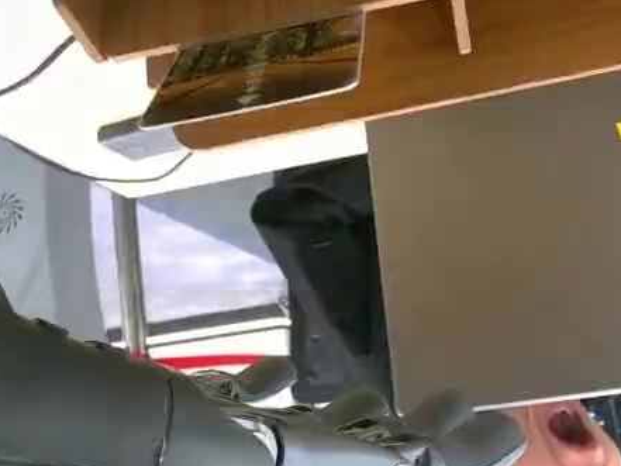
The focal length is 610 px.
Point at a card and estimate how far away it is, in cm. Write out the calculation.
Pixel: (259, 65)
Endpoints: (157, 91), (362, 49)
Span in the image = √((362 - 157)² + (91 - 49)²) = 209 px
Real span ≈ 5.4 cm
Distance from the camera = focal length × real span / span in the image = 610 × 5.4 / 209 = 15.8 cm
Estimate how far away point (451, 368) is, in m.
0.28
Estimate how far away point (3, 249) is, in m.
1.31
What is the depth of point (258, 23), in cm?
16.3
